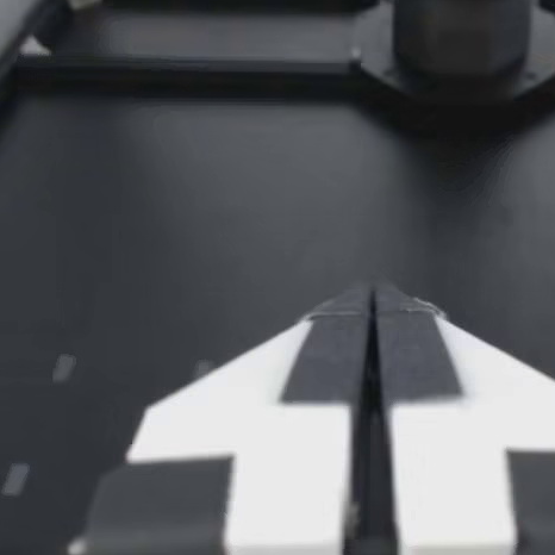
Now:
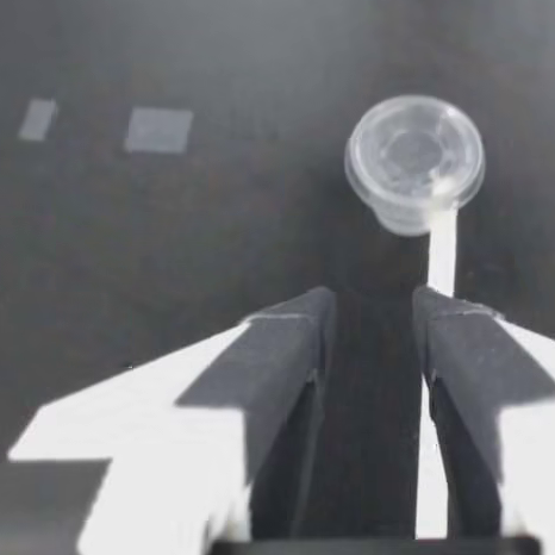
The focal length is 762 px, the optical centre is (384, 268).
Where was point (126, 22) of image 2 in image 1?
[254, 311]
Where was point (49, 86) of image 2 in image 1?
[210, 352]
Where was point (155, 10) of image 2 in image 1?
[271, 303]
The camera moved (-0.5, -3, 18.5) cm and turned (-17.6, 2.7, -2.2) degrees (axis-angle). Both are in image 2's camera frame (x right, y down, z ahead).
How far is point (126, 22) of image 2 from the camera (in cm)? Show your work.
Same point in image 1: (254, 311)
Lens distortion: small
Corrected for the turn = (254, 311) rotated by (17.6, -2.7, 2.2) degrees = (215, 66)
Disparity in x = 215 - 126 = 89 px
Pixels from centre = 215 - 384 = -169 px
Depth = (focal length * move right - pixels from centre * move ahead) / disparity = (762 * (-0.5) - (-169) * 18.5) / 89 = (-381 - (-3126.5)) / 89 = 2745.5 / 89 = 30.8 cm
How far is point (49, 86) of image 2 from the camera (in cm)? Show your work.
Same point in image 1: (210, 352)
Lens distortion: small
Corrected for the turn = (210, 352) rotated by (17.6, -2.7, 2.2) degrees = (170, 107)
Disparity in x = 170 - 49 = 121 px
Pixels from centre = 170 - 384 = -214 px
Depth = (focal length * move right - pixels from centre * move ahead) / disparity = (762 * (-0.5) - (-214) * 18.5) / 121 = (-381 - (-3959)) / 121 = 3578 / 121 = 29.6 cm
